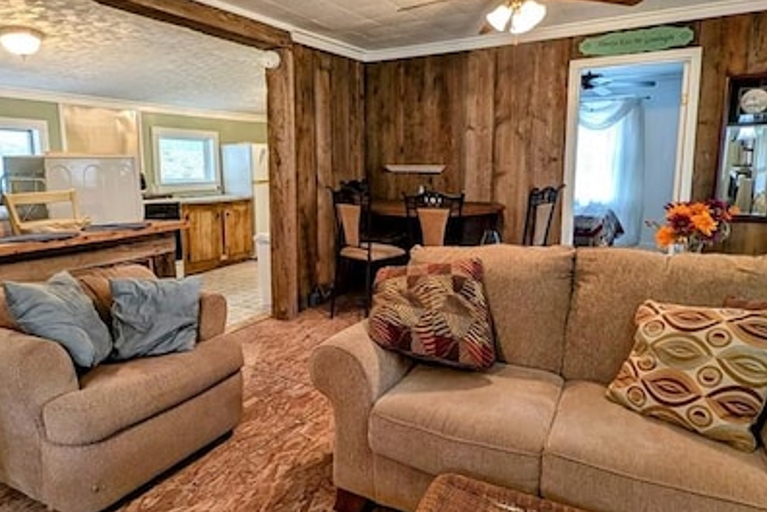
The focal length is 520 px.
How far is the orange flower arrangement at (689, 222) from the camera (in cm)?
222.3
